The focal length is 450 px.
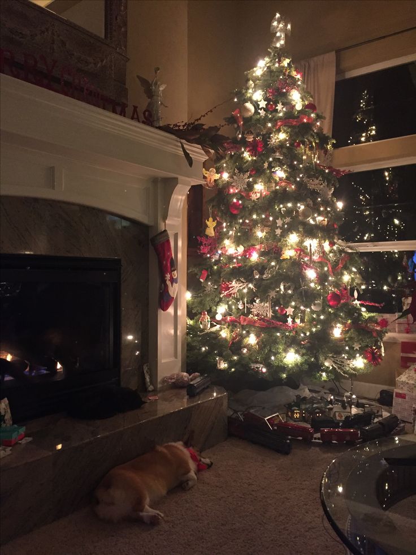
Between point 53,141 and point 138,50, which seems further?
point 138,50

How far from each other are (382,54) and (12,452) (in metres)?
4.43

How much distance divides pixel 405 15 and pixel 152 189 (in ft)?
9.47

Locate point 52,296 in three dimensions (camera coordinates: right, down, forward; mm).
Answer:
(-939, 113, 2697)

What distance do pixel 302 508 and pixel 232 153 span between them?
2.75 m

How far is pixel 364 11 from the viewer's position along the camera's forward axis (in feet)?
13.9

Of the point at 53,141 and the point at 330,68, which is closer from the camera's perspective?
the point at 53,141

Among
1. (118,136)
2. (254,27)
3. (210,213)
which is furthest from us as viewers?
(254,27)

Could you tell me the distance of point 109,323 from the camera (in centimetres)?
304

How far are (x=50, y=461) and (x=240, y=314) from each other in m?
2.11

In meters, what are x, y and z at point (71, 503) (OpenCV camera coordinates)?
(-0.67, 1.11, 2.20)

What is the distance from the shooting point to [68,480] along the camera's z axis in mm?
2166

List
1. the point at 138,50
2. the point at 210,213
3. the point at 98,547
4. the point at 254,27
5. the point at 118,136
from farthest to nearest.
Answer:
the point at 254,27, the point at 210,213, the point at 138,50, the point at 118,136, the point at 98,547

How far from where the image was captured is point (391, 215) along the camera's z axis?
168 inches

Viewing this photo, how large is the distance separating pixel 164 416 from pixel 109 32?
263 centimetres

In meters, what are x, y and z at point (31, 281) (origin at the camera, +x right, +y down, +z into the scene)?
(-1.01, 0.02, 2.54)

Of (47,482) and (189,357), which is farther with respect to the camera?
(189,357)

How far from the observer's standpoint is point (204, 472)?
2613 mm

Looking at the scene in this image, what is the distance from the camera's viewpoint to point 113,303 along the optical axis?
3.07m

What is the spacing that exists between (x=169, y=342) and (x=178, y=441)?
0.82m

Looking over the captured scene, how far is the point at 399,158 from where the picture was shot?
417cm

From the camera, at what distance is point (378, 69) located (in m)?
4.31

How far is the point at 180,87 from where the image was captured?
3.71m
